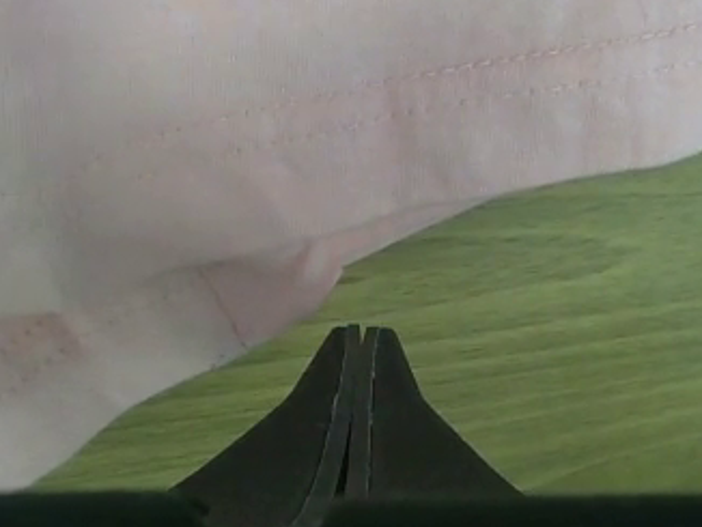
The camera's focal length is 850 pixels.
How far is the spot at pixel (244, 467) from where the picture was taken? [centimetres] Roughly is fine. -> 9
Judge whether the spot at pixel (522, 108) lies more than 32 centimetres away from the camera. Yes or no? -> no
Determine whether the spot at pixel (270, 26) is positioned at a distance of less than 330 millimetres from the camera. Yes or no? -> yes
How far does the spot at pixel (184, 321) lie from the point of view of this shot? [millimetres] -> 154
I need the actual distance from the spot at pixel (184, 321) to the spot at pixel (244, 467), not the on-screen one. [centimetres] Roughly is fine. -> 7
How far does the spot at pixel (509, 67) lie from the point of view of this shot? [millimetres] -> 146
